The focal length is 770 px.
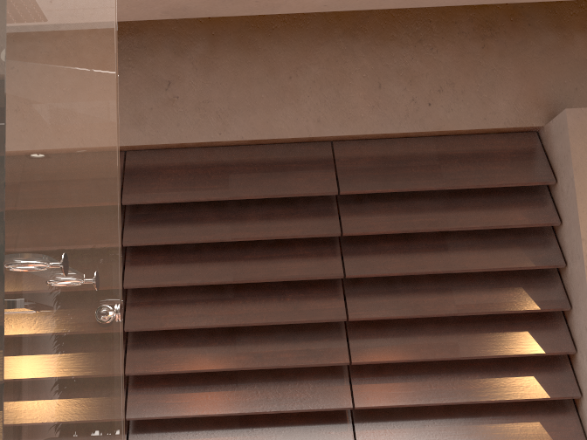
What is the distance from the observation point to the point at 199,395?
132 inches

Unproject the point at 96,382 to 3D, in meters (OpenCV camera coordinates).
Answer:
(-0.39, 0.33, 1.52)

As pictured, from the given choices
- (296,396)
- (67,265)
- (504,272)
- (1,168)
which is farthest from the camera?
(504,272)

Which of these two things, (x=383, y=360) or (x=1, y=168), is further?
(x=383, y=360)

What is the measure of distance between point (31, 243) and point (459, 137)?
2.90m

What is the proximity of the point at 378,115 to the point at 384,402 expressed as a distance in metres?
1.31

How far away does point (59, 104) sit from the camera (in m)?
1.33

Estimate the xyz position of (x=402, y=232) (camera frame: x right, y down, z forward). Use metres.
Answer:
(0.48, 0.06, 3.49)

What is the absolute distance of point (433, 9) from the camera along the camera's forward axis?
12.4ft

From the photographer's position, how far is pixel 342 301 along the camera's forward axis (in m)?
3.45

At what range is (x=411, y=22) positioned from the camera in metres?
3.75

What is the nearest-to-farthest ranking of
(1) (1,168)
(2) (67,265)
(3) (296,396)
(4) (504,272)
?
(1) (1,168) < (2) (67,265) < (3) (296,396) < (4) (504,272)

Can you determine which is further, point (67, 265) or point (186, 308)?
point (186, 308)

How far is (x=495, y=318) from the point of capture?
11.6 feet

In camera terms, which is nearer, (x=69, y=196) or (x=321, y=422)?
(x=69, y=196)

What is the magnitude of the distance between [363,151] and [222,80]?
746mm

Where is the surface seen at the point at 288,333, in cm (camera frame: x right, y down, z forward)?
(-2, 51, 345)

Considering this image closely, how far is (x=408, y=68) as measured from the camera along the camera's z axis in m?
3.70

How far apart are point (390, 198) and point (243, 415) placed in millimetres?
1187

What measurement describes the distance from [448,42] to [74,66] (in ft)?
8.54

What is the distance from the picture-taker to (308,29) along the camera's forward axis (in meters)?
3.72

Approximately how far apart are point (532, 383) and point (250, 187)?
4.95 feet

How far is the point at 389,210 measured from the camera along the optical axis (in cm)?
355
